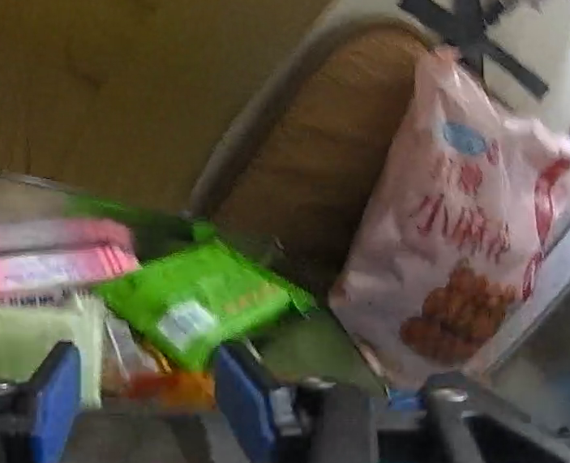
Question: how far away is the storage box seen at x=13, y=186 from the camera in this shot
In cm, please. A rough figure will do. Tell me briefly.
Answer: That's 24 centimeters.

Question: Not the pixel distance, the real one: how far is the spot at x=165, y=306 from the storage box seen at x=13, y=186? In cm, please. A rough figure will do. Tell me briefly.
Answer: About 8 centimeters.

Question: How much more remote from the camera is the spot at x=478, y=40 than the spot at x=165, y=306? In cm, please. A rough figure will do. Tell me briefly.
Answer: It's 18 centimeters deeper.

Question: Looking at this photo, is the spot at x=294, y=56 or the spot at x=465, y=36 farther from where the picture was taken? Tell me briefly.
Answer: Farther: the spot at x=465, y=36

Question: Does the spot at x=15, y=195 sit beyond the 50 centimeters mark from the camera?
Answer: No

